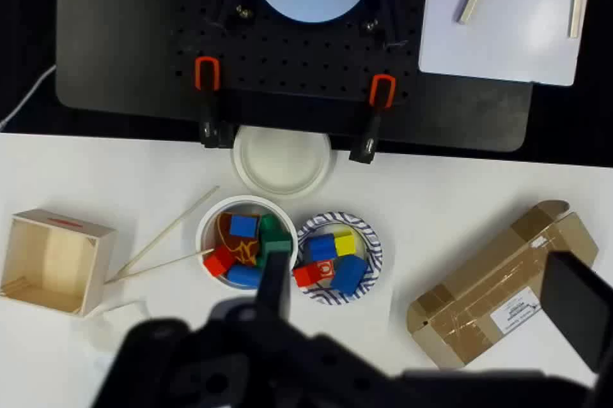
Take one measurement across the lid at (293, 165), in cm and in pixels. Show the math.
Actual size ~ 14.4 cm
Endpoints: (232, 158), (328, 169)
Apparent size = sqrt((328 - 232)**2 + (169 - 158)**2) = 97 px
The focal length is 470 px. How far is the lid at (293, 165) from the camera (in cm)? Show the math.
Distance from the camera = focal length * actual size / apparent size = 470 * 14.4 / 97 = 69.8 cm
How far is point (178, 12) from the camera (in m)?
0.649
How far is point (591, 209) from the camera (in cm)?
78.7
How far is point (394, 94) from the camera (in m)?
0.680
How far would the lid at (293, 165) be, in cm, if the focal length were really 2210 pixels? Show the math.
Distance from the camera = focal length * actual size / apparent size = 2210 * 14.4 / 97 = 328.1 cm
